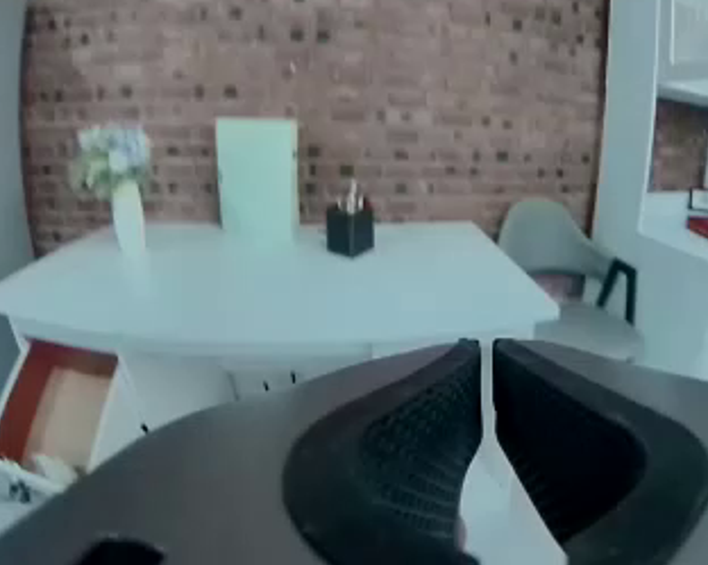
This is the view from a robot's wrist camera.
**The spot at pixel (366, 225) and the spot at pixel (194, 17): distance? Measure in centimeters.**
92.4 centimeters

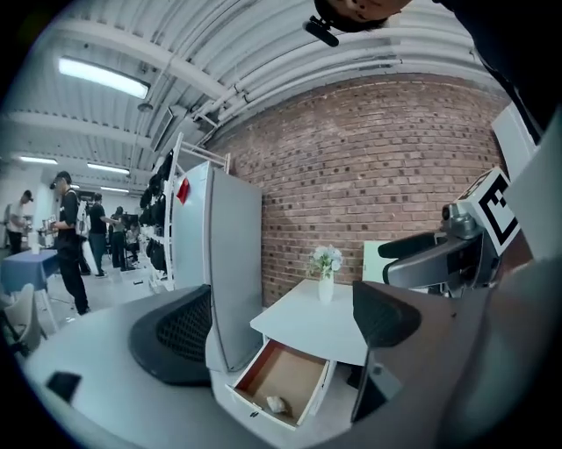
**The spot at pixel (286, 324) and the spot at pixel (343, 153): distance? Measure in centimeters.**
108.4 centimeters

